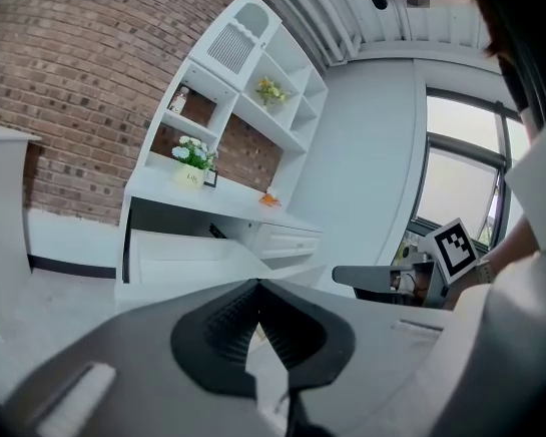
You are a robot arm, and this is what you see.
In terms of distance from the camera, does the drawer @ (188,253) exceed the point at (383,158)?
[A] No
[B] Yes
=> A
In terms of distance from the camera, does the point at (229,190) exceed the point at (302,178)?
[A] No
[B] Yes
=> A
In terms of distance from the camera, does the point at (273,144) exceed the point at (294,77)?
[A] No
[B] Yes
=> B
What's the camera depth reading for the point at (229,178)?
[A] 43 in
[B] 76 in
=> A
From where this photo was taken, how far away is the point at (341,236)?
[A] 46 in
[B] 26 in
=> A
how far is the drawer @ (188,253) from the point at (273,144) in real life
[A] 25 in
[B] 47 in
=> B
